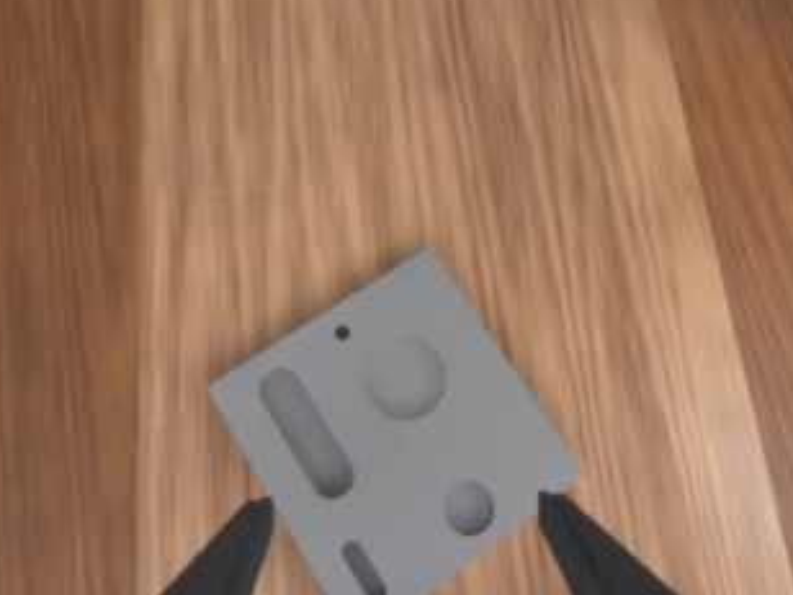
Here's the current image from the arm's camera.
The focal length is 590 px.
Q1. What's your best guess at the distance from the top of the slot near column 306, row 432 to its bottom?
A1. 6 millimetres

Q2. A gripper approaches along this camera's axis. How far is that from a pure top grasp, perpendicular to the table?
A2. 11°

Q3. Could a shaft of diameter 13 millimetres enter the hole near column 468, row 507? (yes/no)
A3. Yes

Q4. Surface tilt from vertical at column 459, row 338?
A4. 90°

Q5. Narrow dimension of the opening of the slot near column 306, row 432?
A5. 17 millimetres

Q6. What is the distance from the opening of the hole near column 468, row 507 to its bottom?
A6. 5 millimetres

